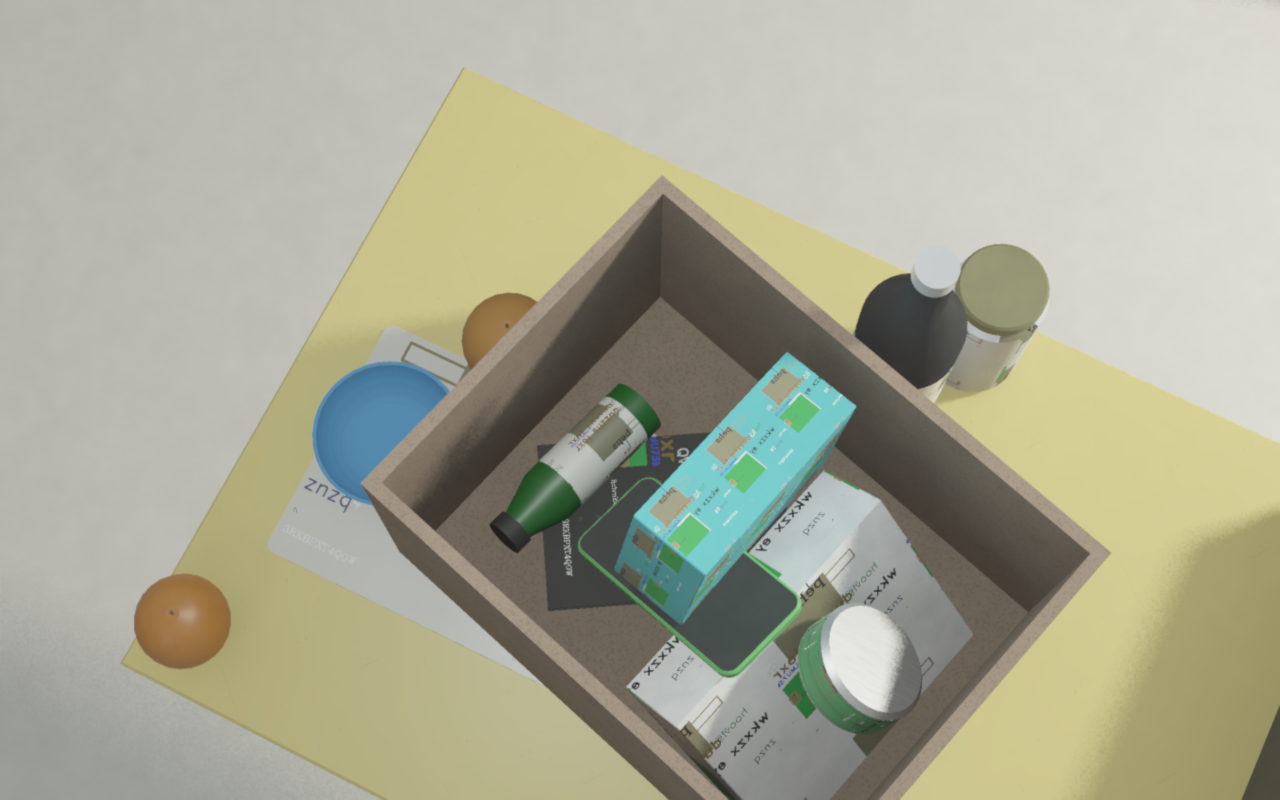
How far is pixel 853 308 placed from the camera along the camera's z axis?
1.58m

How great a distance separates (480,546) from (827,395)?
13.23 inches

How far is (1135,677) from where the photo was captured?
4.896 feet

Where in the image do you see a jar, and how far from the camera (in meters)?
[997,313], 1.414 meters

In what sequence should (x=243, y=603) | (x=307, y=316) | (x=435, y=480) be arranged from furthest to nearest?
(x=307, y=316)
(x=243, y=603)
(x=435, y=480)

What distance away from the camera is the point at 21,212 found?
2284 mm

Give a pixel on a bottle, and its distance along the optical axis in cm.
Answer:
[577,466], 143.1 cm

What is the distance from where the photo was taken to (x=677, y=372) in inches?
61.23

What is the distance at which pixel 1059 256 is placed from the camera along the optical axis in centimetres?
226.8

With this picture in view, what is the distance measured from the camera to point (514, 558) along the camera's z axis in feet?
4.96

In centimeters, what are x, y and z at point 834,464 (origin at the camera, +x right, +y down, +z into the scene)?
(15.2, 5.0, 153.4)

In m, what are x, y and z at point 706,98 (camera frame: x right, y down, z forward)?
(0.079, -0.358, 2.325)

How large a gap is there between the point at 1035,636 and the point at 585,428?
367 millimetres

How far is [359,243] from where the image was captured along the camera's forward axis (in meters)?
2.27

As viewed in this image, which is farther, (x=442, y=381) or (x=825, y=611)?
(x=442, y=381)

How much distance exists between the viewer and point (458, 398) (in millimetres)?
1323

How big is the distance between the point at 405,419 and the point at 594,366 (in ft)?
0.51

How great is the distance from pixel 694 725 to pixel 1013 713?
0.973 ft

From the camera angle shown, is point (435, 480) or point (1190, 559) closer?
point (435, 480)
